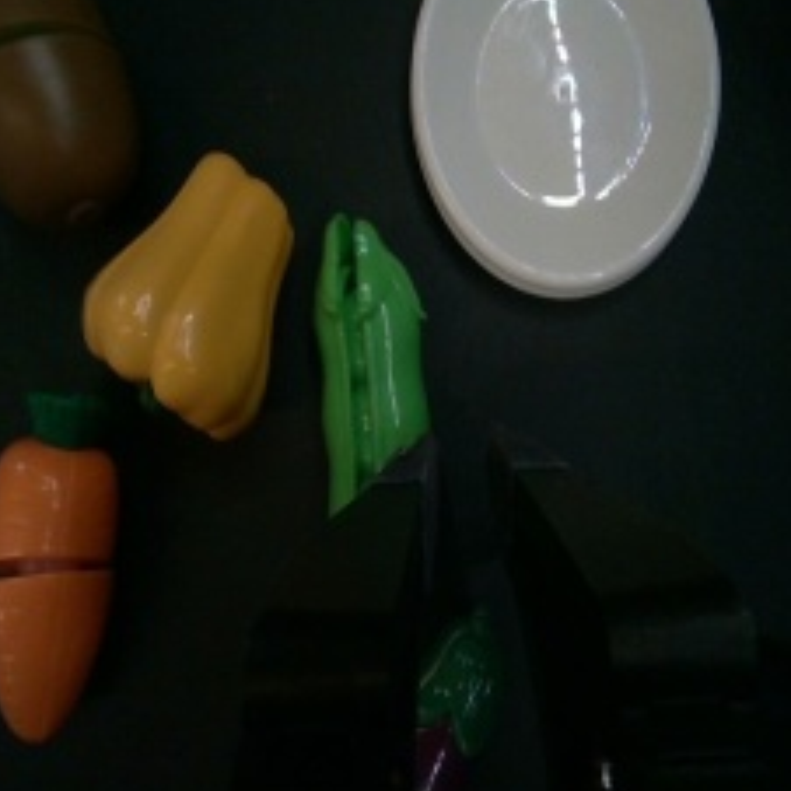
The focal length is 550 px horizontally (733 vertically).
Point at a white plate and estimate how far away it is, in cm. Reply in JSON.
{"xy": [582, 113], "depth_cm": 19.0}
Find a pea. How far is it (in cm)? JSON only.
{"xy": [362, 358], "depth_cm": 16.5}
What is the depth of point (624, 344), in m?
0.192
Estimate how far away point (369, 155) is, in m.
0.191
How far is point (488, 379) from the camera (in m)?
0.190
